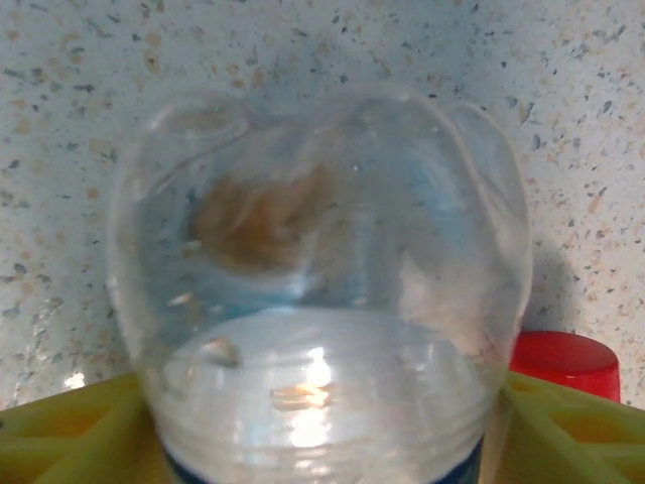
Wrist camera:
### Does the blue-labelled bottle located at x=323, y=252 fall at a range of less than 7 centimetres from the camera? Return a boolean.
false

### I need to know which is nearer the camera, the red cap located at x=565, y=362 or point x=46, y=426.
point x=46, y=426

### What's the depth of point x=514, y=63 in this frame?
10.4 centimetres

